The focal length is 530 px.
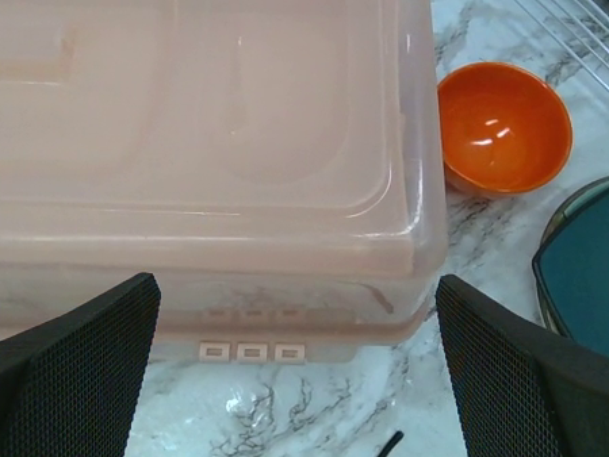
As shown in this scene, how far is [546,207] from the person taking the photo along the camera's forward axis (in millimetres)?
433

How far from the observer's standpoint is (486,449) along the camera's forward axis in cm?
10.8

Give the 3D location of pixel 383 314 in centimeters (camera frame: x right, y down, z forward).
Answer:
(3.9, 4.2, 25.9)

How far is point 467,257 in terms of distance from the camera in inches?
16.49

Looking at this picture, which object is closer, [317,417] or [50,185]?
[50,185]

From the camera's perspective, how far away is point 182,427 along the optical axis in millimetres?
373

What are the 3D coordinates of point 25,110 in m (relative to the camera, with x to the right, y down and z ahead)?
(-0.115, -0.049, 0.219)

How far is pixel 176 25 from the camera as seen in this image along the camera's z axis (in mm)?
233

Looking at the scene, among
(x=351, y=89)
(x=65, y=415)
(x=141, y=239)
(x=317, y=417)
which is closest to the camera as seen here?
(x=65, y=415)

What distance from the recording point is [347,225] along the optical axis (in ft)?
0.658

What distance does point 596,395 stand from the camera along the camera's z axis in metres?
0.066

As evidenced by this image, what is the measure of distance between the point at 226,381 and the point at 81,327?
29.3 centimetres

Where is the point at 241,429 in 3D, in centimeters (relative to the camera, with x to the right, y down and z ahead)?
(-4.4, 14.1, 37.4)

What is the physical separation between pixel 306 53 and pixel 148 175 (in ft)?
0.282

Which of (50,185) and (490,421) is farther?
(50,185)

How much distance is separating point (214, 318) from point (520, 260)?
0.266 metres

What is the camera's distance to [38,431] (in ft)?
0.295

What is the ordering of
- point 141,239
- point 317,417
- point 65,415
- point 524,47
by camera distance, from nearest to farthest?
point 65,415, point 141,239, point 317,417, point 524,47

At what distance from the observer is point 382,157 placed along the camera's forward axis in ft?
0.701

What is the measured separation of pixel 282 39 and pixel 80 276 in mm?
131

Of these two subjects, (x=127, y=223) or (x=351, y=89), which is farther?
(x=351, y=89)

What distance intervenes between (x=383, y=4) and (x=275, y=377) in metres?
0.262

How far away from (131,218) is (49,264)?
3.7 cm
